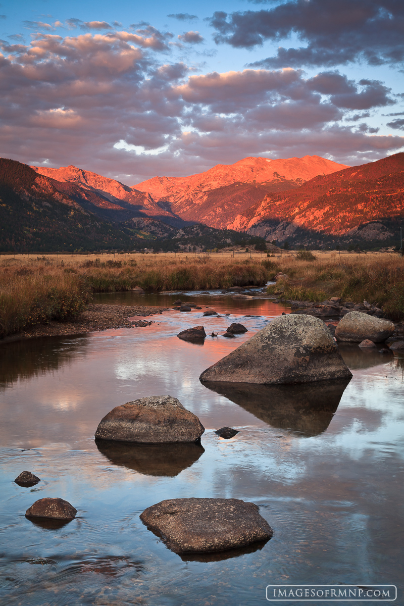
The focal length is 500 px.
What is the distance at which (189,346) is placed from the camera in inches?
656

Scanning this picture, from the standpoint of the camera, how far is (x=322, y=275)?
36.0 meters

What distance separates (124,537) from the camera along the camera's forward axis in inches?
203

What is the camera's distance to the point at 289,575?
4539 mm

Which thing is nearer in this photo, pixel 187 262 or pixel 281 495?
pixel 281 495

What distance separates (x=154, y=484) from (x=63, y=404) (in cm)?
423

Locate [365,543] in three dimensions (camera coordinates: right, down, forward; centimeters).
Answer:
(165, 243, 507)

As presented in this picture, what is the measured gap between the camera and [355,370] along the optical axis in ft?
43.8

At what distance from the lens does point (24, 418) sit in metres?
9.09

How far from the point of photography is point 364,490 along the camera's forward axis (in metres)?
6.22

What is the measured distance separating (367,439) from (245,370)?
13.0ft

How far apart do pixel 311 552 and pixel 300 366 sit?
6777 millimetres

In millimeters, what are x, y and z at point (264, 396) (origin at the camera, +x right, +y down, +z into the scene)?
(1325, 1974, 10570)

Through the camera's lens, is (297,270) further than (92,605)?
Yes

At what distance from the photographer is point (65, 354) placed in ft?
49.5

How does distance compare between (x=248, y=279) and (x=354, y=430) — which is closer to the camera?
(x=354, y=430)

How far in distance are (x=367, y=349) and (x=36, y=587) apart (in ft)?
45.6

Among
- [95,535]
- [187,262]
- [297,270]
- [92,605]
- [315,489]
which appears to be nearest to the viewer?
[92,605]

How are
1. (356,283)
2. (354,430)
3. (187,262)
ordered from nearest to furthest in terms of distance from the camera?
(354,430), (356,283), (187,262)

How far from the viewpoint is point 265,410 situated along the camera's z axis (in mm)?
9664

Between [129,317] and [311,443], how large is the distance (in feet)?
53.9

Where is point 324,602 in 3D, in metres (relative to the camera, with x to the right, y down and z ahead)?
(1.04, 2.53, 4.24)

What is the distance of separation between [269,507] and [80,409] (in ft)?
16.7
